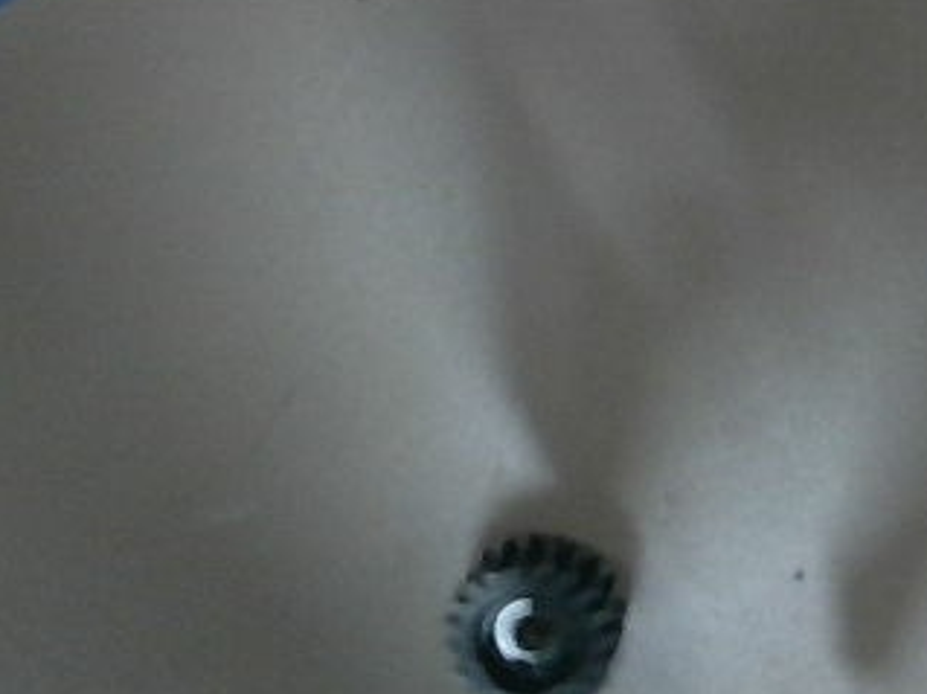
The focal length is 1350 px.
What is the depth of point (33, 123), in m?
0.166
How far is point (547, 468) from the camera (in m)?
0.170
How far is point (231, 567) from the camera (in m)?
0.185
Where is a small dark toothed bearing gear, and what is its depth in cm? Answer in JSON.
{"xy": [536, 619], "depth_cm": 17.5}
